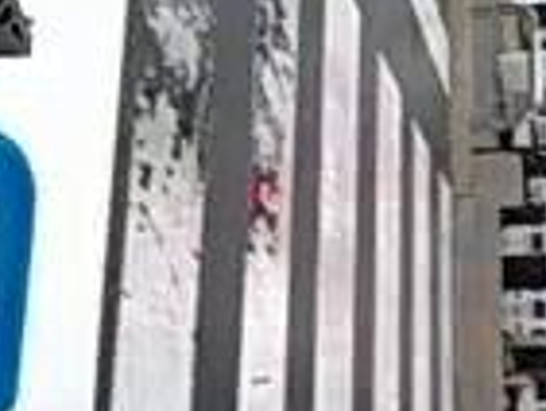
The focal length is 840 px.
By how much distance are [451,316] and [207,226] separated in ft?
14.270

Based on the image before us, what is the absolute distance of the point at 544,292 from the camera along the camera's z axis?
7633 mm

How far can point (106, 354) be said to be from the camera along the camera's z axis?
6.351 feet

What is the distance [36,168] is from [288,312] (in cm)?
258.9

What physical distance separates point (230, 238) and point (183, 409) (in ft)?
1.994

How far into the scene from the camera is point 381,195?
454.7 centimetres

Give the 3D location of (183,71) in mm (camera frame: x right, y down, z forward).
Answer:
(-245, -370, 2452)

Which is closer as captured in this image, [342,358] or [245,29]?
[245,29]

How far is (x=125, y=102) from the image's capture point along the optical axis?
214.0cm

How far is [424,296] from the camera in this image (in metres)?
5.516

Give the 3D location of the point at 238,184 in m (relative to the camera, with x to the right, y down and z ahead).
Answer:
(-0.107, -0.062, 2.762)

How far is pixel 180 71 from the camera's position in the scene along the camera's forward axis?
243.4 cm

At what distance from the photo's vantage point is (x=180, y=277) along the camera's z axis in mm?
2314

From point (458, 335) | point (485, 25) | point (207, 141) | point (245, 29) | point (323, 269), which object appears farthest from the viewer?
point (485, 25)

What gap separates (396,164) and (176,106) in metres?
2.809

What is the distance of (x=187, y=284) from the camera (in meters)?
2.360

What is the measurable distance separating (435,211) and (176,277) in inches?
162.00

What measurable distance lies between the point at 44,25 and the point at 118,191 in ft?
5.010

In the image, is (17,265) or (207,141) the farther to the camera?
(207,141)

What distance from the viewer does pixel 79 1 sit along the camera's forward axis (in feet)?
1.938

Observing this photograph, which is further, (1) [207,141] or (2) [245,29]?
(2) [245,29]

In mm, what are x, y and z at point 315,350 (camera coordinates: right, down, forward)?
(174, 585, 3324)

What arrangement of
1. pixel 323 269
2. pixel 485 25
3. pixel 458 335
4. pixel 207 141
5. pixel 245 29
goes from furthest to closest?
pixel 485 25
pixel 458 335
pixel 323 269
pixel 245 29
pixel 207 141
